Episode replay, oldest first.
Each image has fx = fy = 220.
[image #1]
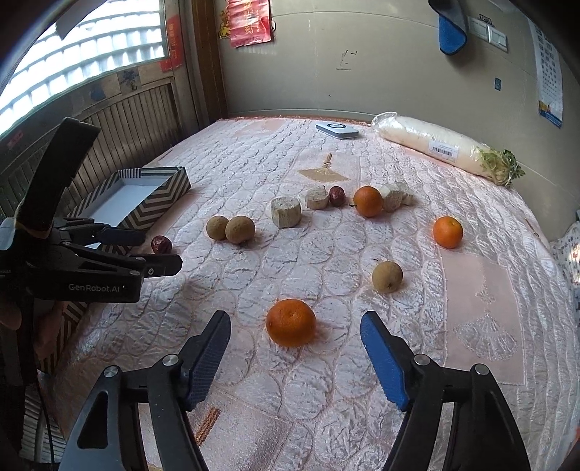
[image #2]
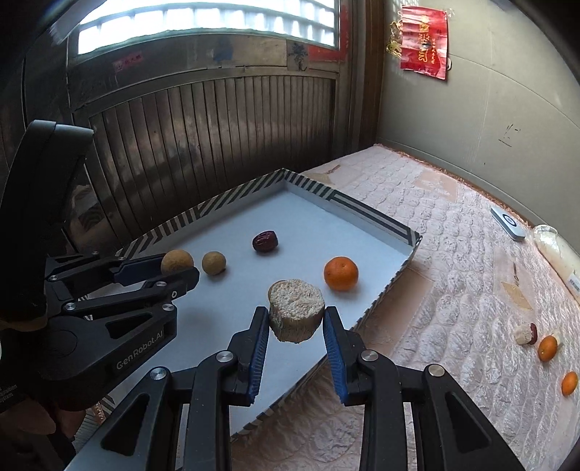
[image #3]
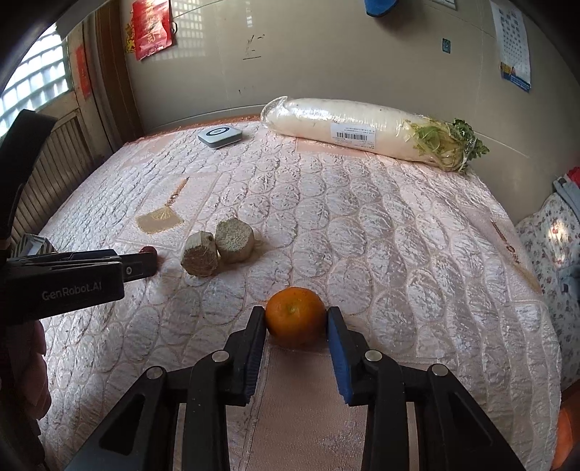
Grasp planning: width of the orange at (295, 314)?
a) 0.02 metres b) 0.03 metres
b
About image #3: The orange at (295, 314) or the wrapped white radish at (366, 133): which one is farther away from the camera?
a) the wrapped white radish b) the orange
a
